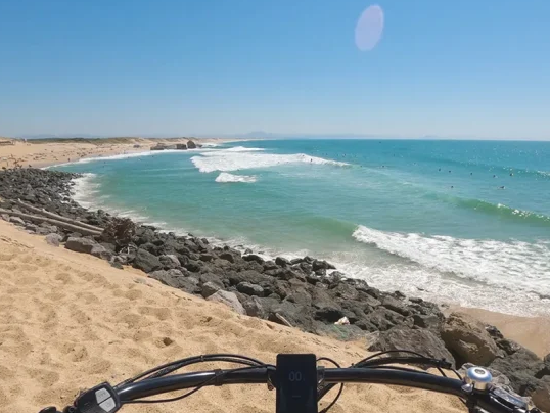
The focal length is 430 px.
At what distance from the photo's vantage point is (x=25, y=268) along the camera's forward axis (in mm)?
6840

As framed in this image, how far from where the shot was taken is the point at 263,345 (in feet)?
16.5

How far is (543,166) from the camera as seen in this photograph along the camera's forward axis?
225 feet

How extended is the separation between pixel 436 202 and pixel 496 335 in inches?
745

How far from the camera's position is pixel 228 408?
12.1 ft

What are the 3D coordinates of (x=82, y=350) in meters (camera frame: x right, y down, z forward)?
(-2.08, 1.58, 4.49)

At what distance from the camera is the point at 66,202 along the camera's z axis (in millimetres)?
22817

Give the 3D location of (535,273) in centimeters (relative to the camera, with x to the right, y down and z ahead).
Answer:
(761, 204, 1226)

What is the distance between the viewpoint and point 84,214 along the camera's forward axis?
62.4ft

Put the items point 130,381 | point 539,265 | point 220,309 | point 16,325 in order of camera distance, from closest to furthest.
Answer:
1. point 130,381
2. point 16,325
3. point 220,309
4. point 539,265

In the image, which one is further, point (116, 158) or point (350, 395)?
point (116, 158)

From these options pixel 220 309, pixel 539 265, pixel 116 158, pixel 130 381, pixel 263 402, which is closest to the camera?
pixel 130 381

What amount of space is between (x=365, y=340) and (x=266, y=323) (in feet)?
5.71

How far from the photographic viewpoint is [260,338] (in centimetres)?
516

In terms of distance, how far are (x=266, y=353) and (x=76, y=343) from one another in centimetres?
214

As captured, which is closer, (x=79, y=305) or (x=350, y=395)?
(x=350, y=395)

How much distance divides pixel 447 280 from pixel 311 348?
792 centimetres

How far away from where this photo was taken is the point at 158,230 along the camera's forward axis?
17.3 m

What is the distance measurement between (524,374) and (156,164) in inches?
2153

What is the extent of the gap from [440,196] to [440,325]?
21.9m

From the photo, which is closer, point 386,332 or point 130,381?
point 130,381

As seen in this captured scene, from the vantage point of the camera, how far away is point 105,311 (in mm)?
5487

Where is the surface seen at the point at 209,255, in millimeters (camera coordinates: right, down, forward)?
(-1906, 1505, 12390)
